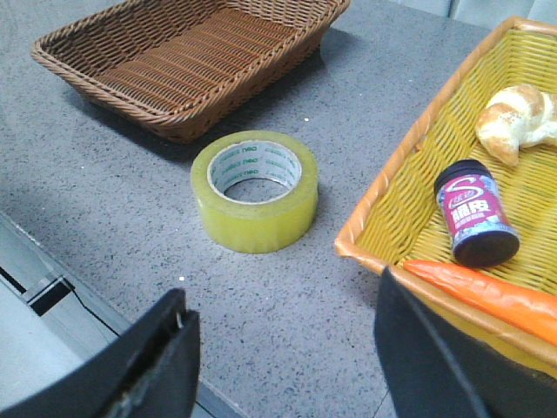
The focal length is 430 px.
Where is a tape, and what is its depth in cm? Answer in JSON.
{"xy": [246, 226], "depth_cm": 34.5}
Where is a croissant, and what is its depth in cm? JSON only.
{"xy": [517, 119], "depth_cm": 41.0}
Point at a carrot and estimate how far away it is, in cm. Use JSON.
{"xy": [526, 308], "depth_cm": 28.7}
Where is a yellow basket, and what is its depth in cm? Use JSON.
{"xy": [395, 225], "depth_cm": 34.4}
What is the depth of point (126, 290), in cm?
34.8
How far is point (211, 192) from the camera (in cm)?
35.6
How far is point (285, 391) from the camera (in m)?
0.293
